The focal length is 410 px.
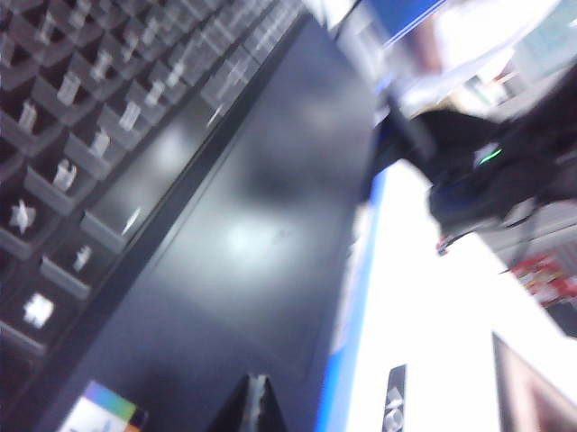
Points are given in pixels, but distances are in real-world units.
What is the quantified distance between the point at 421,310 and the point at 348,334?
9.9 cm

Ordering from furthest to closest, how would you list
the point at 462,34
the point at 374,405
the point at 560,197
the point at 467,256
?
1. the point at 462,34
2. the point at 467,256
3. the point at 560,197
4. the point at 374,405

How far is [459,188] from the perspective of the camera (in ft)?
1.44

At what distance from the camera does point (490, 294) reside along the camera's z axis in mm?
515

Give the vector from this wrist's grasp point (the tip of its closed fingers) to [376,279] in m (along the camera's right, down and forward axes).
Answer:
(0.081, 0.018, 0.269)

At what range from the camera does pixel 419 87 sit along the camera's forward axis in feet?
3.71

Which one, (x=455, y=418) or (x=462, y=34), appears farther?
(x=462, y=34)

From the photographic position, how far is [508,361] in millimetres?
463

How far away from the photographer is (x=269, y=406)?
3.29 inches

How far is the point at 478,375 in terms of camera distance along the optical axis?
41.0 centimetres

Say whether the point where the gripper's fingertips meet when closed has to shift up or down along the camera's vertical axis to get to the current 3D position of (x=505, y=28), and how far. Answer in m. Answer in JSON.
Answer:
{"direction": "up", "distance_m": 0.494}

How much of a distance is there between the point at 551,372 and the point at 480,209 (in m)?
0.28

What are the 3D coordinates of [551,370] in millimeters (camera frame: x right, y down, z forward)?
(336, 202, 540)

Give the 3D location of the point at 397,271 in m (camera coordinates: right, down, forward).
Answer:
(0.096, 0.052, 0.390)

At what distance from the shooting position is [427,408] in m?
0.33

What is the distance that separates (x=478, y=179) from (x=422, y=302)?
0.14 m

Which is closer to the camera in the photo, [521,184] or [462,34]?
[521,184]

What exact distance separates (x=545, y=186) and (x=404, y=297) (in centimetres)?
16.8

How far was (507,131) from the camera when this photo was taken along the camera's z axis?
417 millimetres

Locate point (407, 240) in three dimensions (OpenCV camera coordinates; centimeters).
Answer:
(11.7, 2.5, 43.1)

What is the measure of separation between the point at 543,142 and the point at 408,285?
0.18 meters

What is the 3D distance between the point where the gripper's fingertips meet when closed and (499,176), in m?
0.38

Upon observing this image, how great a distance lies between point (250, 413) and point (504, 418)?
41.9 cm

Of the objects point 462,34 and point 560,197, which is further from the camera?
point 462,34

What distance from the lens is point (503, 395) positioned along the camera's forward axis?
421 mm

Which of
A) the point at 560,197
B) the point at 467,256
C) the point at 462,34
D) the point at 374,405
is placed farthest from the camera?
the point at 462,34
